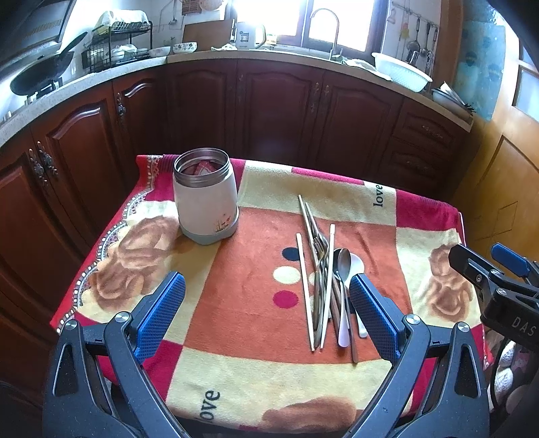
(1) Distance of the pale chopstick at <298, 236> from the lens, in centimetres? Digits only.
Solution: 35.6
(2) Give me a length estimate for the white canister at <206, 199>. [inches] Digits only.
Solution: 5.9
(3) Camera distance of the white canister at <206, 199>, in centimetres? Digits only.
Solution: 27.3
